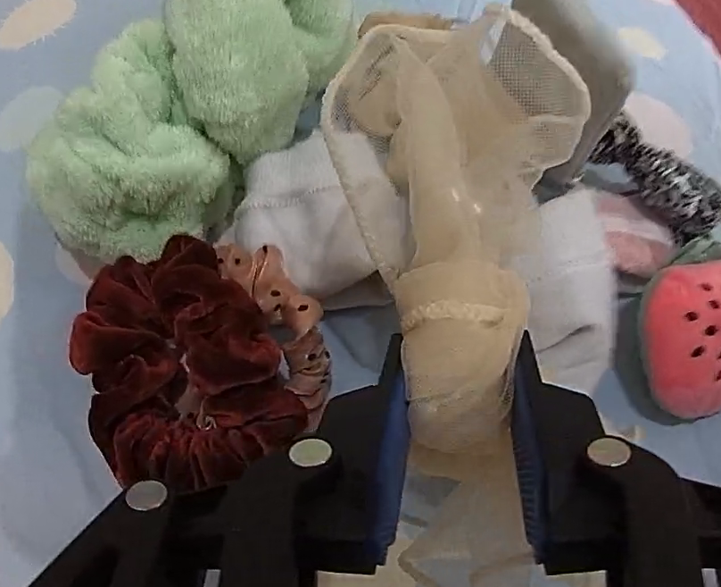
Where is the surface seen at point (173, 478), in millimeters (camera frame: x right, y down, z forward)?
(-53, 52, 142)

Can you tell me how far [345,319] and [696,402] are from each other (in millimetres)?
125

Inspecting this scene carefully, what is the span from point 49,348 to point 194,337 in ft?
0.28

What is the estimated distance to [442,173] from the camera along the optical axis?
114 millimetres

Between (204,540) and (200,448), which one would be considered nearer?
(204,540)

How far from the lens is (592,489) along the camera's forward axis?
0.248ft

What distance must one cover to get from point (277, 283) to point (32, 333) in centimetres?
11.1

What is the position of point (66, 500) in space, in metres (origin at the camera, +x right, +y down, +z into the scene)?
(-0.104, 0.075, 0.163)

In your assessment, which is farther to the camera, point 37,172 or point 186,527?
point 37,172

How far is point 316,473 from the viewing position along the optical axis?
82 mm

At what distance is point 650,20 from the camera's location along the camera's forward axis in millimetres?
296

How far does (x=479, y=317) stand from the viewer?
108 mm

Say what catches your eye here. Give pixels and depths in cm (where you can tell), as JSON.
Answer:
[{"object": "white cloth", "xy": [315, 224], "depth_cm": 17.2}, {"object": "beige mesh fabric", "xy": [458, 126]}, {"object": "maroon scrunchie", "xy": [181, 358], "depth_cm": 15.9}]

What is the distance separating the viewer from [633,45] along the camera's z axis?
0.28m

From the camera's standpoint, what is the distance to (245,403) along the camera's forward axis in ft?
0.48

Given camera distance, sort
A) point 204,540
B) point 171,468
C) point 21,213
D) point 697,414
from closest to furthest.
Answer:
point 204,540
point 171,468
point 697,414
point 21,213

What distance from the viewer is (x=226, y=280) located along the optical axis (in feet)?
0.50

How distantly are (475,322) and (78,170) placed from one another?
13.6cm
